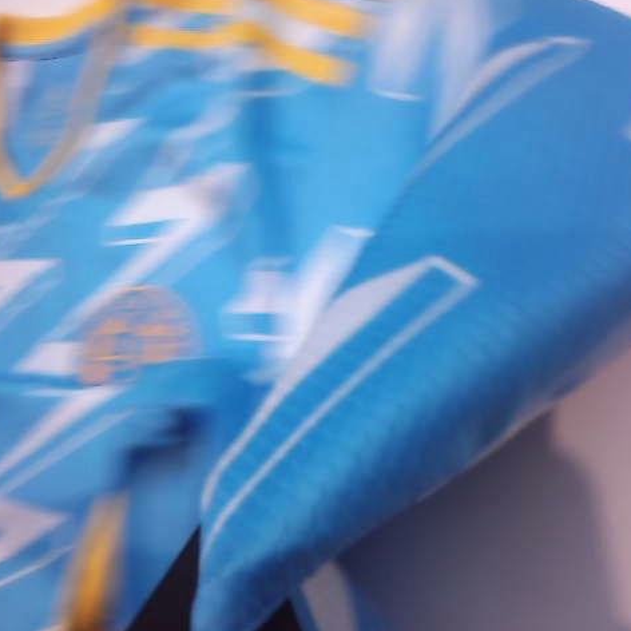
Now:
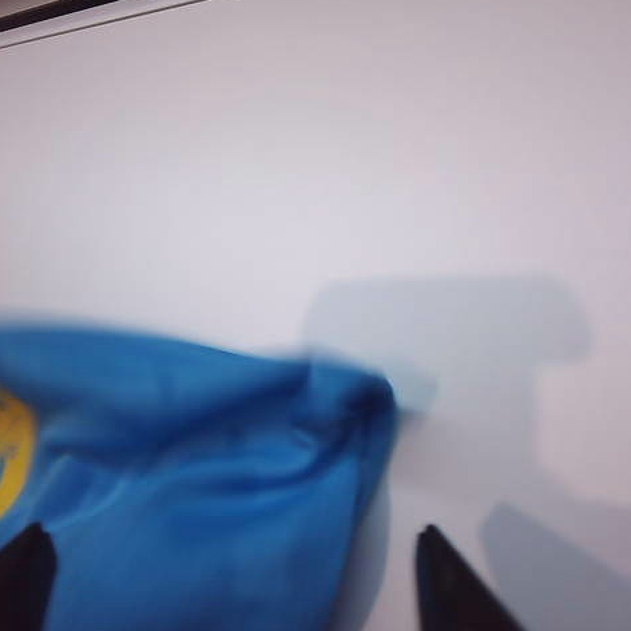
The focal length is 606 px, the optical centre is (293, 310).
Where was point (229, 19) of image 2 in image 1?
out of view
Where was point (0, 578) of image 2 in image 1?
on the gripper
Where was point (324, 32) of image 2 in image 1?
out of view
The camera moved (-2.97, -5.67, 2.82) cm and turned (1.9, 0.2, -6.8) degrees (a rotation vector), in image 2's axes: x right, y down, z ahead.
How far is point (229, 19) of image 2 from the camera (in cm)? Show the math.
In image 1: out of view, so can't triangulate
Depth: about 31.8 cm
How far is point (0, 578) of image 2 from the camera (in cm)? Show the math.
In image 1: it moves with the camera, so can't triangulate
Depth: about 8.2 cm
